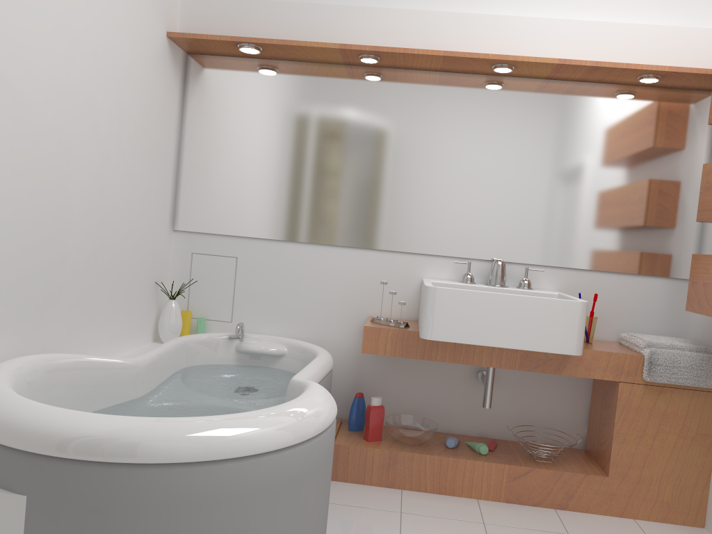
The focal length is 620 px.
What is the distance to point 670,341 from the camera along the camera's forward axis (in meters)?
2.68

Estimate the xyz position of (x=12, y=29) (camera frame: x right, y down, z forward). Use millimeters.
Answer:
(-992, -685, 1778)

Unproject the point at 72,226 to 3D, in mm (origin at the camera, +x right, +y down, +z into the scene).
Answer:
(-1010, -145, 2199)

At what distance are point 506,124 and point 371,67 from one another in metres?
0.71

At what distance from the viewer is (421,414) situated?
3.07 metres

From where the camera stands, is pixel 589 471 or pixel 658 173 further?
pixel 658 173

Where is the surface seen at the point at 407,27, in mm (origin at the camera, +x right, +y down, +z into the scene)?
(237, -1111, 2861)

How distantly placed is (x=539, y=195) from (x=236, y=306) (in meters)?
1.60

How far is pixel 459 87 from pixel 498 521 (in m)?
1.96

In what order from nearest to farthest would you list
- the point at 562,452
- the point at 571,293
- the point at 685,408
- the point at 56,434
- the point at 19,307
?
the point at 56,434 → the point at 19,307 → the point at 685,408 → the point at 562,452 → the point at 571,293

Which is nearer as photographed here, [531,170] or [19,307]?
[19,307]

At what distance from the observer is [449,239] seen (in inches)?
119

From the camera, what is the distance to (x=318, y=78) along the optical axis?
9.96 feet

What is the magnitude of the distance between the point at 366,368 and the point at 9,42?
6.69ft

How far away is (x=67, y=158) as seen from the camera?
212 centimetres

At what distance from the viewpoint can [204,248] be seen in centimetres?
313

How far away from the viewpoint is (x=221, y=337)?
2.96 m

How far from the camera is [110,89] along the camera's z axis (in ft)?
7.78

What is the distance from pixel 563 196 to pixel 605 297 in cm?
53

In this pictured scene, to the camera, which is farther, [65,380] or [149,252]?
[149,252]

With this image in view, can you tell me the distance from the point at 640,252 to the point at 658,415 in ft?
2.54

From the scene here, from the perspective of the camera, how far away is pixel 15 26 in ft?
5.88

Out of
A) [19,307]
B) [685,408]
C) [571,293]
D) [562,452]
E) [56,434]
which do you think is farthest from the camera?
[571,293]
